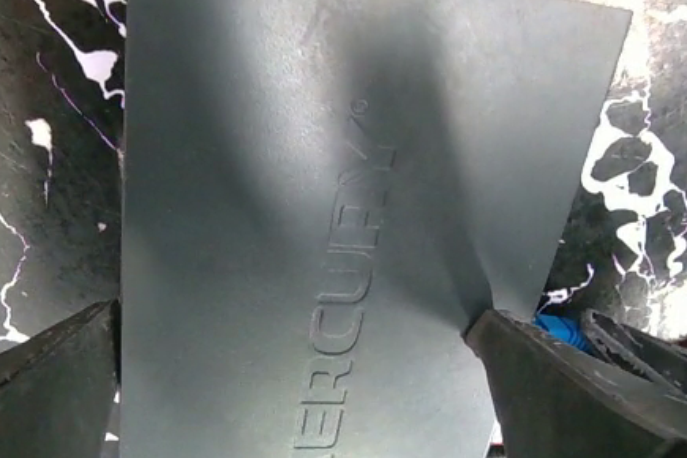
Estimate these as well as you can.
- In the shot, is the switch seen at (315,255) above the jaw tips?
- yes
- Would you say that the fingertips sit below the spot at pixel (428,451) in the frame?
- no
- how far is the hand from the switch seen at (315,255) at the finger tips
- around 2.2 centimetres
